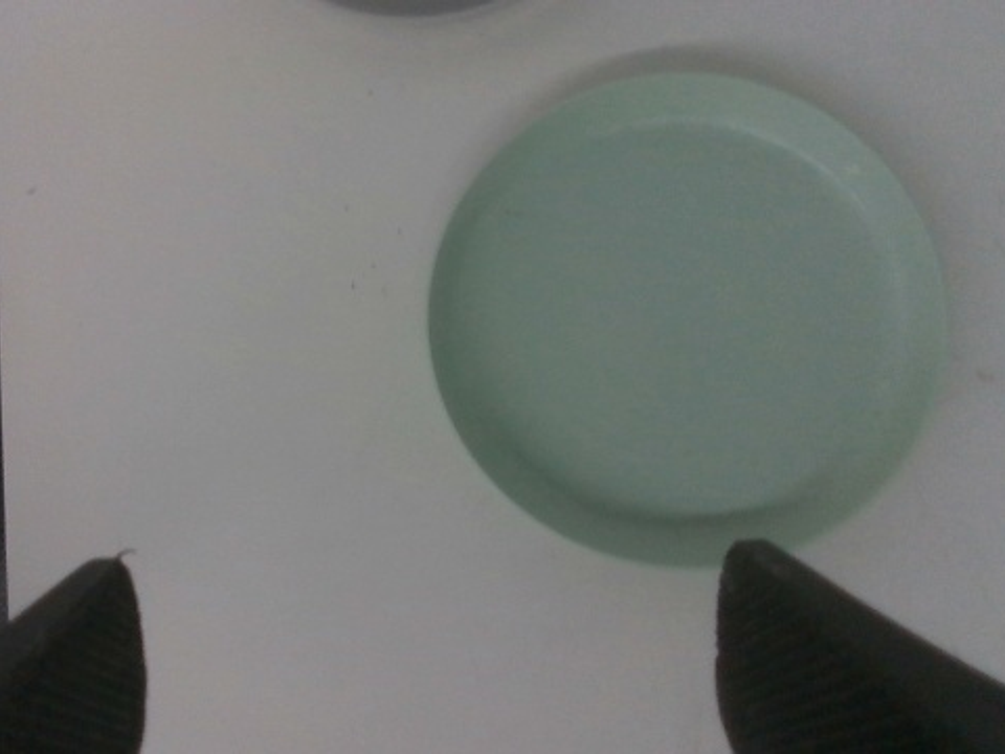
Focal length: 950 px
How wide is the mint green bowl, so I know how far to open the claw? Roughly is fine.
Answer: 19 centimetres
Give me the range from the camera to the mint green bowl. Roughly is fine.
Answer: 37 centimetres
